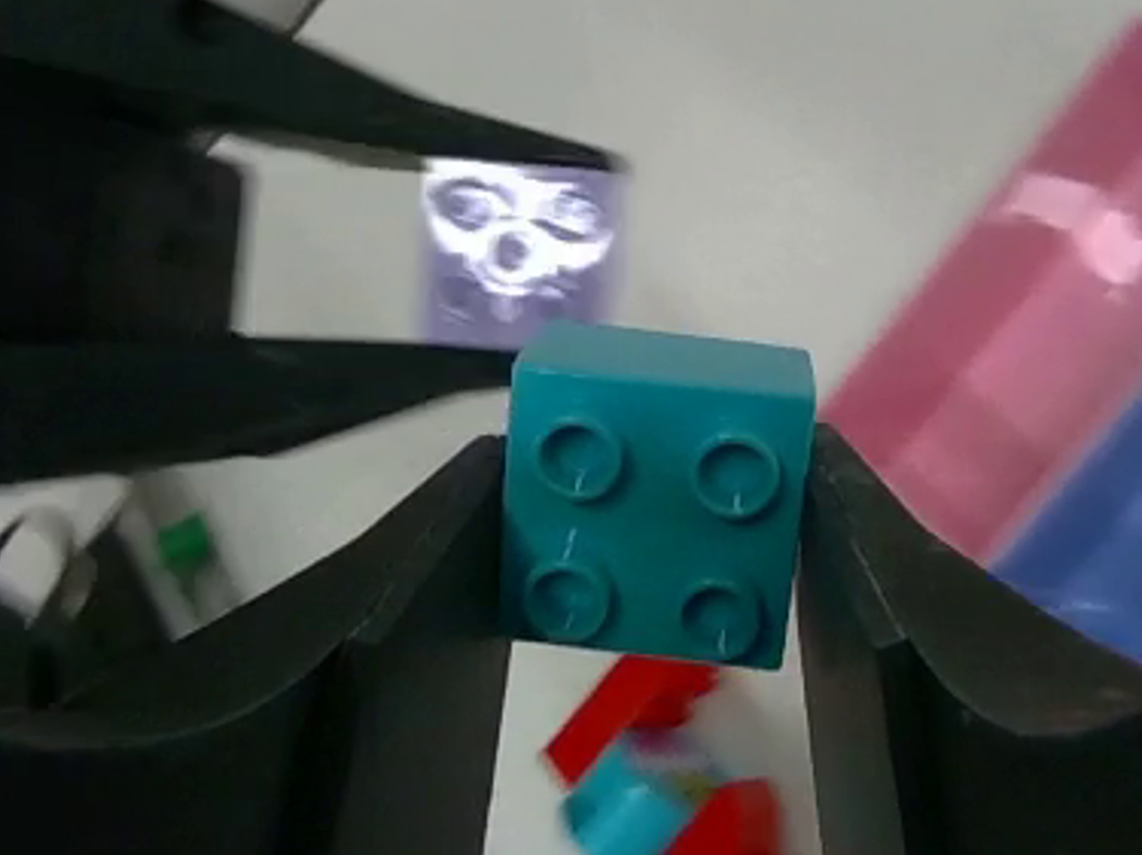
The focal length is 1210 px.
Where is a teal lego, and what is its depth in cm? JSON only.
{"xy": [656, 448], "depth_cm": 12.4}
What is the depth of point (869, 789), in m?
0.07
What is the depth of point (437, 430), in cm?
55.3
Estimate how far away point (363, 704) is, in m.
0.08
